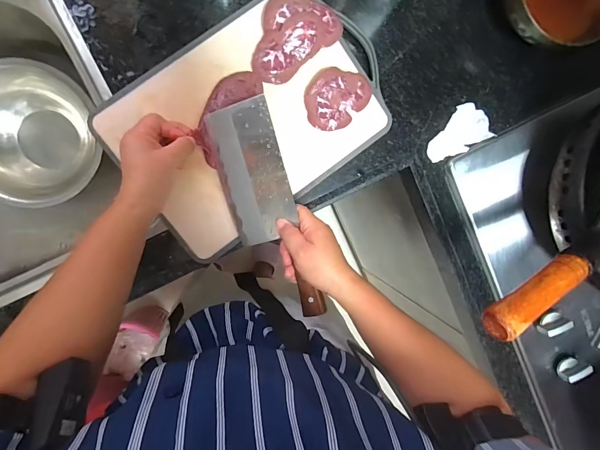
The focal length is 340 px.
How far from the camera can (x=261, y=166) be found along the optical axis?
414 millimetres

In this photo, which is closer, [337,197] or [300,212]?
[300,212]

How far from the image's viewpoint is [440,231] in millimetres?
523

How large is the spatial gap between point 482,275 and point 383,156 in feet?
0.83

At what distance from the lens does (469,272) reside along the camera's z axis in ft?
1.77

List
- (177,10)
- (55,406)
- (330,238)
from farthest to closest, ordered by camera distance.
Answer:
(177,10) > (330,238) > (55,406)

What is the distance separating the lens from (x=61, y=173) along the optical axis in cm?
58.8

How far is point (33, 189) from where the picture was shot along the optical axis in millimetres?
568

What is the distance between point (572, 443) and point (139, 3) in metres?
0.99

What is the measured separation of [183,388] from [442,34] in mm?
557

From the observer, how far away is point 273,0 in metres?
0.43

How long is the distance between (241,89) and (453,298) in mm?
467

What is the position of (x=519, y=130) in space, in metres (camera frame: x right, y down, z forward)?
(0.339, -0.146, 0.518)

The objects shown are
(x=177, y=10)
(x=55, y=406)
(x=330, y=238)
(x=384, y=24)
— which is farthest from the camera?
(x=384, y=24)

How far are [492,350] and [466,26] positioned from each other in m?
0.51

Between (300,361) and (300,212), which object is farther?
(300,212)

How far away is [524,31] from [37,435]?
679 mm

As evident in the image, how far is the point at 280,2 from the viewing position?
429mm

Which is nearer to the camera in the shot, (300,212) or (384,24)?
(300,212)

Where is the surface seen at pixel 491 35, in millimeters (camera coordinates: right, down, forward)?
(288, -286, 507)

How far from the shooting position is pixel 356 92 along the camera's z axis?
45.2cm

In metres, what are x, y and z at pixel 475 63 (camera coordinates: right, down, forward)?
(0.267, -0.245, 0.511)

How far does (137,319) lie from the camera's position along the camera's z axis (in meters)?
1.14
